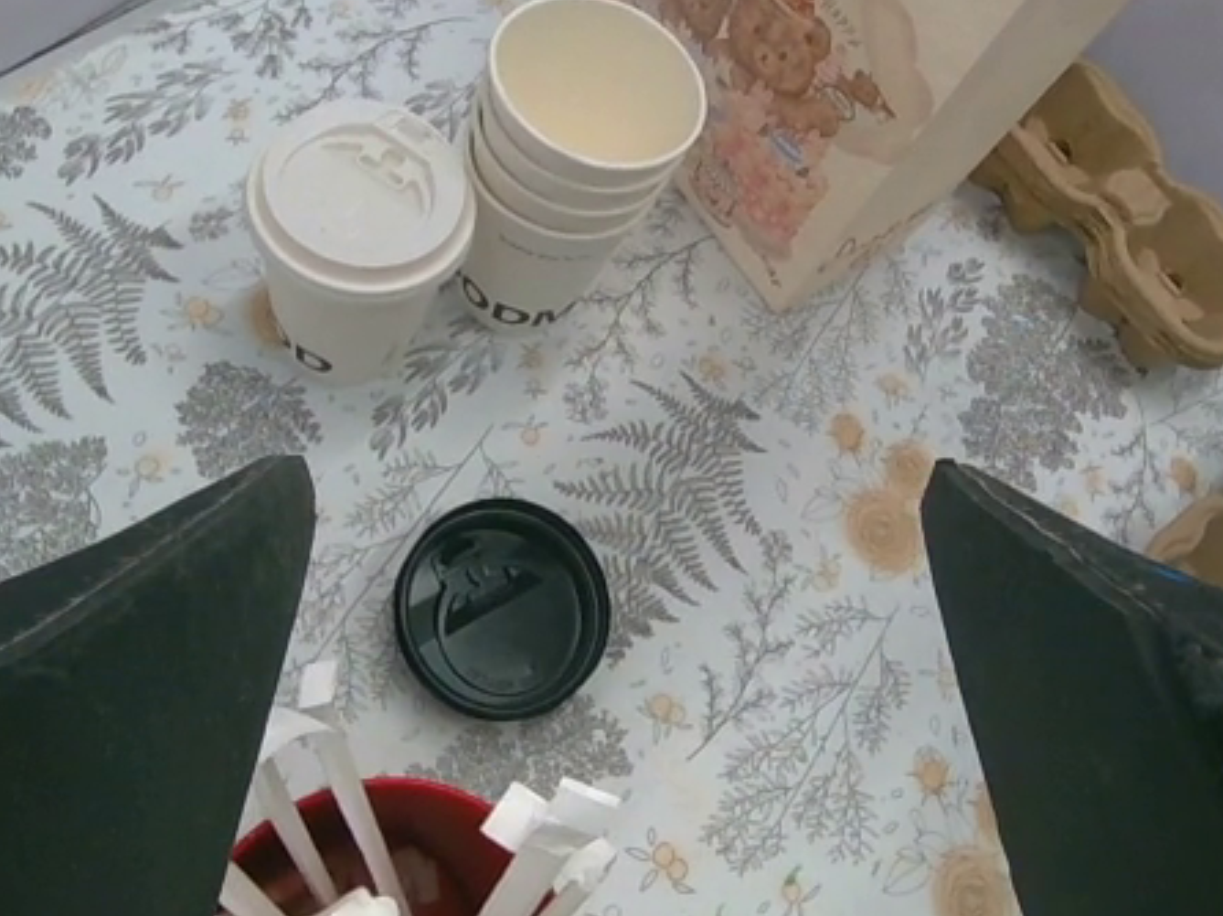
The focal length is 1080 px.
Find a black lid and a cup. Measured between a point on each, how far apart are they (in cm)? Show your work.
Black lid: at (500, 593), depth ≈ 46.0 cm
Cup: at (360, 196), depth ≈ 41.6 cm
Difference across the image ≈ 17.1 cm
Depth difference = 46.0 - 41.6 = 4.4 cm
Distance = sqrt(difference across the image^2 + depth difference^2) = sqrt(17.1^2 + 4.4^2) = 17.7 cm
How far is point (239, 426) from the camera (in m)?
0.48
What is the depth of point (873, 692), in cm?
51.0
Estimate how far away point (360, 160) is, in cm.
42.5
